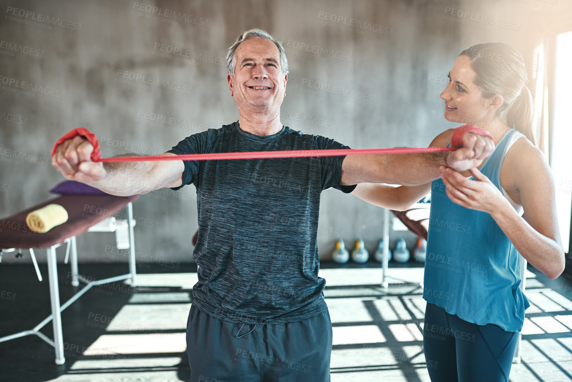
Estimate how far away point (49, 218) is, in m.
2.215
